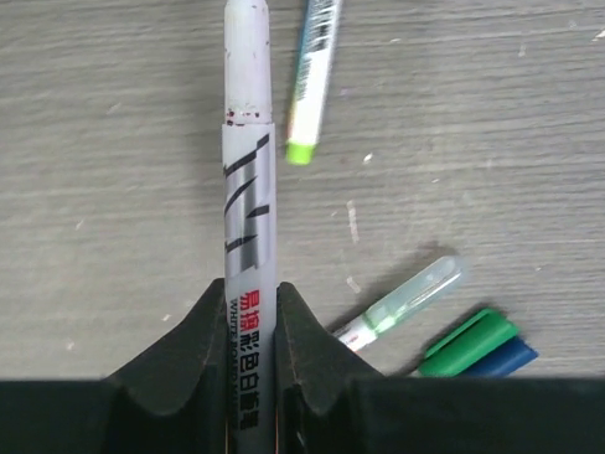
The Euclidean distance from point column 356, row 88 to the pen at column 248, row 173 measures 92 mm.
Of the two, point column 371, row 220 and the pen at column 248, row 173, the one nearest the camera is the pen at column 248, row 173.
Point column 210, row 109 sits 191 mm from the camera.
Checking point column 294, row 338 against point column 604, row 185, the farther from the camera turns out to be point column 604, row 185.
